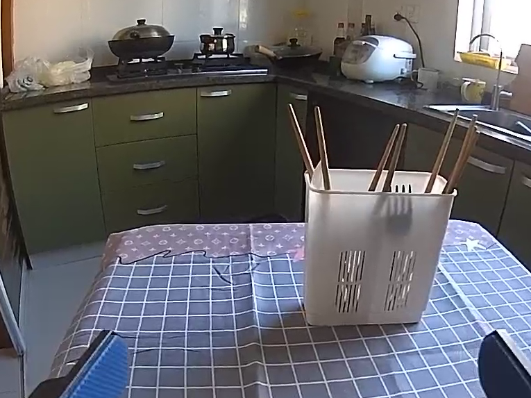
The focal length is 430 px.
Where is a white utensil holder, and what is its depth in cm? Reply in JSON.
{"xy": [373, 246], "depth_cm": 40.1}
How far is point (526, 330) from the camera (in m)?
0.436
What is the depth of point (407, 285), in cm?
42.6
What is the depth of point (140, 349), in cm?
39.1
